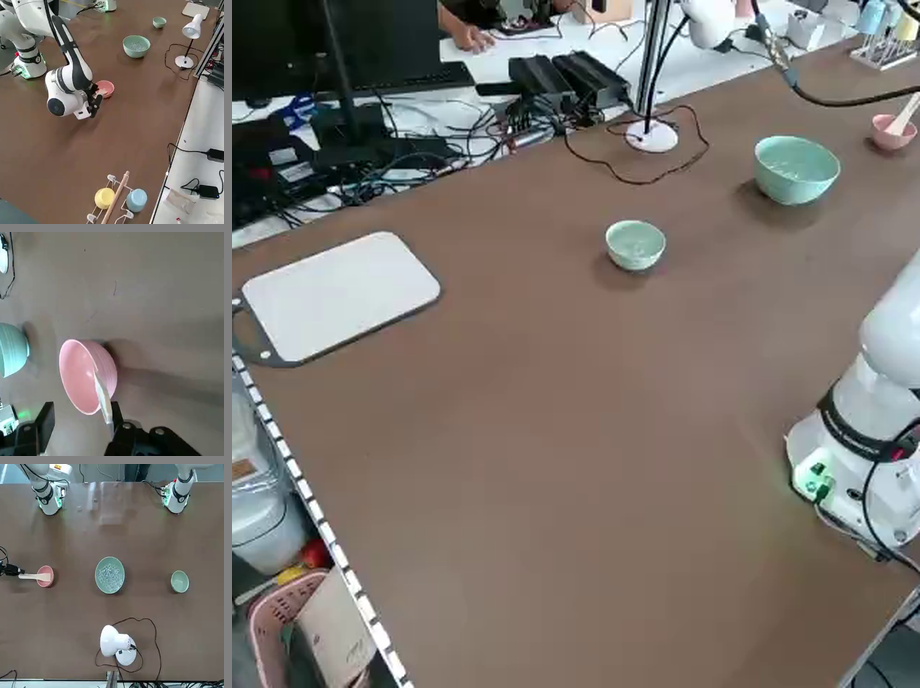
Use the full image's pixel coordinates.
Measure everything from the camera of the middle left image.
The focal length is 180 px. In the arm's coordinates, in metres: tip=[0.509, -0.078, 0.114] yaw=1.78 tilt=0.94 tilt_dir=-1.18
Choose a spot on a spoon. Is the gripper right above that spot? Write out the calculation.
Spoon: at (101, 393)
Where the gripper would land: (103, 399)
Offset right in the image ~ -0.007 m
Offset up in the image ~ 0.001 m
Image right, in the arm's axes = (cos(yaw), sin(yaw)) = (cos(1.78), sin(1.78)) = (-0.208, 0.978)
Image up, in the arm's axes = (-sin(yaw), cos(yaw)) = (-0.978, -0.208)
Move = offset right * image right + offset up * image up = -0.007 * (-0.208, 0.978) + 0.001 * (-0.978, -0.208) = (0.000, -0.007) m
Target = tip + move = (0.509, -0.078) + (0.000, -0.007) = (0.509, -0.085) m
Distance to move = sqrt(0.000**2 + (-0.007)**2) = 0.007 m
Lined up (within 0.02 m)? 0.007 < 0.02, so yes
